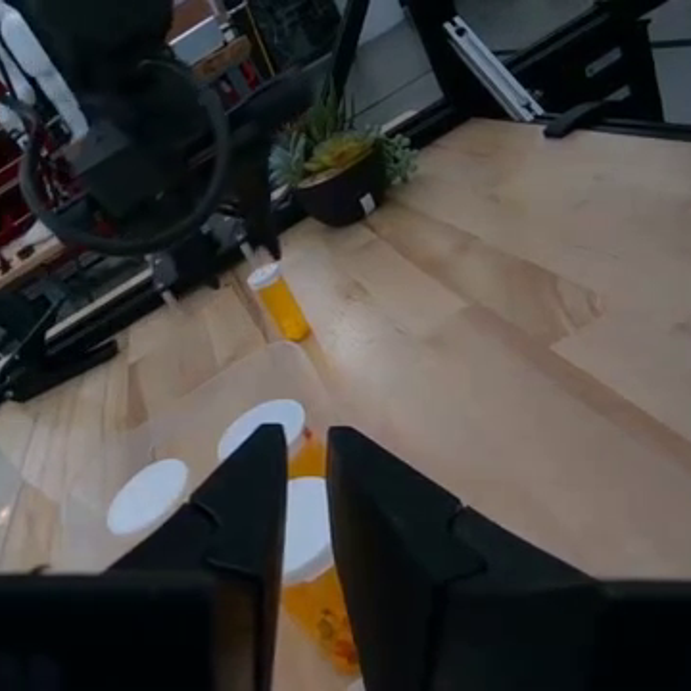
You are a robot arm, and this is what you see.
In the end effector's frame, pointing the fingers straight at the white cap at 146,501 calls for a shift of 6.3 cm to the left and 10.8 cm down.
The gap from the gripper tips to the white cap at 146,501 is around 19.5 cm.
